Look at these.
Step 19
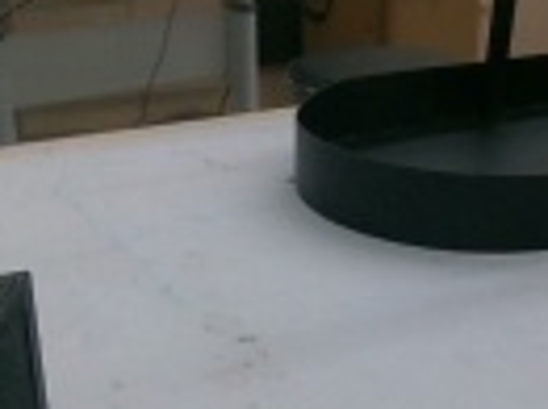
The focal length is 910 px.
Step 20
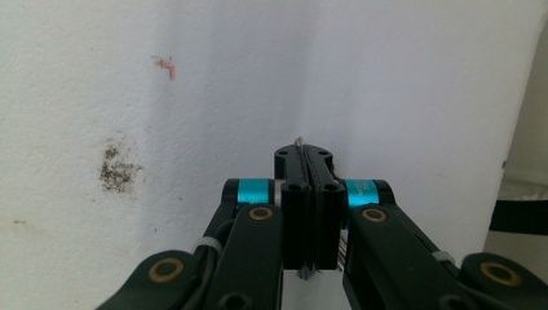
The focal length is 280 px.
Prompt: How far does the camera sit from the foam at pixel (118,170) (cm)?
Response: Around 13.3 centimeters.

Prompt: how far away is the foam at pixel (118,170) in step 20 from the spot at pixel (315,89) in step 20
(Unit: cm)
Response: Estimated: 9.9 centimeters.

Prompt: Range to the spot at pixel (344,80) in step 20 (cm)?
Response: Somewhere near 11.5 centimeters.

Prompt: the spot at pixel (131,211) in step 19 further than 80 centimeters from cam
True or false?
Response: False.

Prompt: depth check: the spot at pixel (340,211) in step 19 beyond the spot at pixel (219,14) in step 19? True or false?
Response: False.

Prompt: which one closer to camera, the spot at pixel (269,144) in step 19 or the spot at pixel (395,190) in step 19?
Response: It's the spot at pixel (395,190) in step 19.

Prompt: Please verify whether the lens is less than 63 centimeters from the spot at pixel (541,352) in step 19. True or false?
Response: True.

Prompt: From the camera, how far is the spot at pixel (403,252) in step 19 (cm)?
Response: About 33.1 centimeters from the camera.

